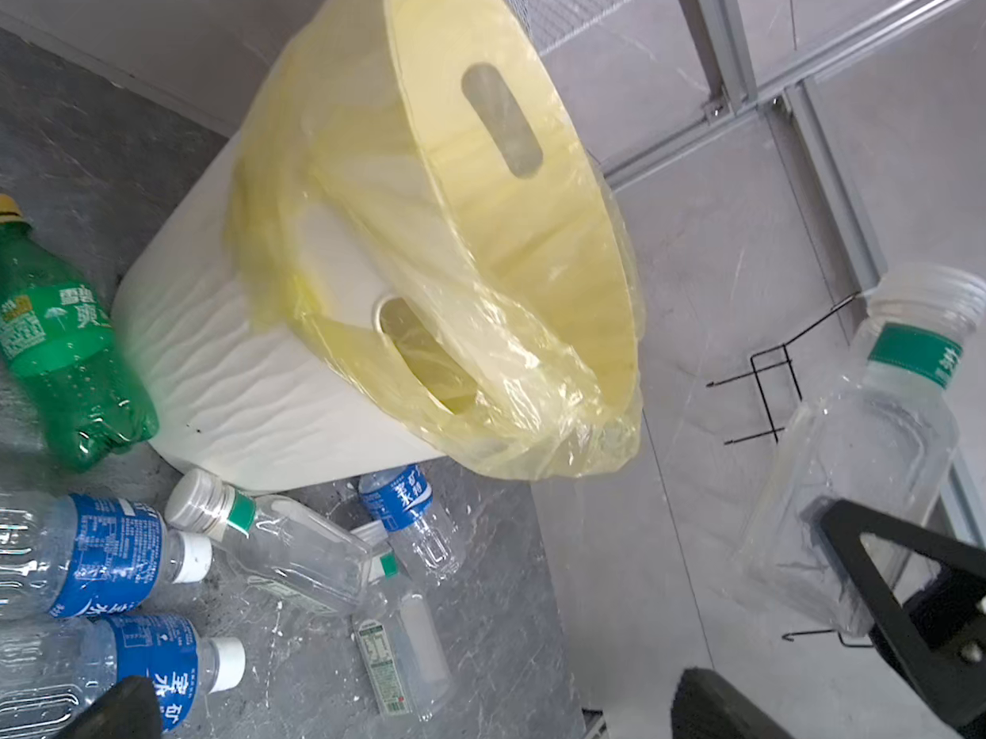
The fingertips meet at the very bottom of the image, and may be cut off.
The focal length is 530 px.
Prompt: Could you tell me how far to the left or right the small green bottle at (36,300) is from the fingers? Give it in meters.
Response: Left by 0.215 meters.

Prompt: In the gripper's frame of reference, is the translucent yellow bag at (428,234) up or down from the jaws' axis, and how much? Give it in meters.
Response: Up by 0.051 meters.

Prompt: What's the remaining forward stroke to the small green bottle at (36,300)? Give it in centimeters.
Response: 23.8 centimeters.

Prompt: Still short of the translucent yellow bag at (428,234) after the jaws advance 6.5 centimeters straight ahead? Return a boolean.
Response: True

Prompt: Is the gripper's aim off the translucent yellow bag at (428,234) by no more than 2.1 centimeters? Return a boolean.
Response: False

